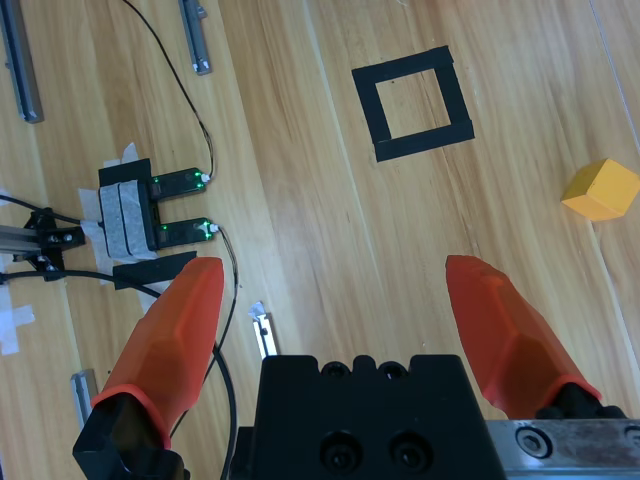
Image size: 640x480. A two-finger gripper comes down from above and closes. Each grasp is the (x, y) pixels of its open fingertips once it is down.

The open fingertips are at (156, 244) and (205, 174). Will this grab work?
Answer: No

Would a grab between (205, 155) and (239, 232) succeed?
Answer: No

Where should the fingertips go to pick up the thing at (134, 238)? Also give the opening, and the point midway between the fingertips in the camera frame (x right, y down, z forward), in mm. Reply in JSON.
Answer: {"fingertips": [[154, 171], [170, 257]], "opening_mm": 90, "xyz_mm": [-160, -35, 397]}

